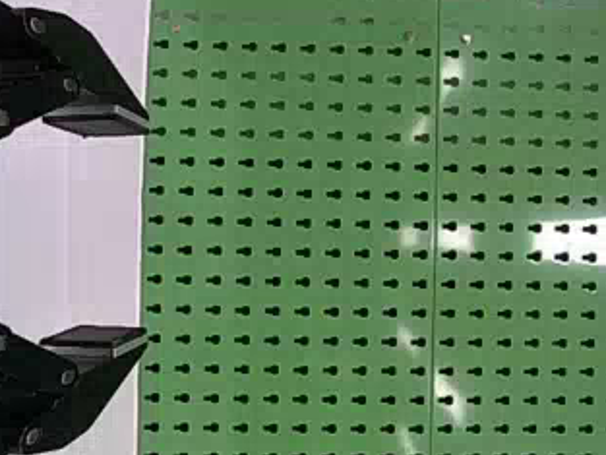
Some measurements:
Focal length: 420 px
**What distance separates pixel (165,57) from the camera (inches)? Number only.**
26

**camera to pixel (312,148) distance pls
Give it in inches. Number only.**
26

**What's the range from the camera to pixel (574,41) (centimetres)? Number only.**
65

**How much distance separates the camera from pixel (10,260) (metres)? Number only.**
0.61

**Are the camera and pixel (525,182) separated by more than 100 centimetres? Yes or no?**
No.

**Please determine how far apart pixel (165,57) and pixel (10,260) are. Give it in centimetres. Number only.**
38

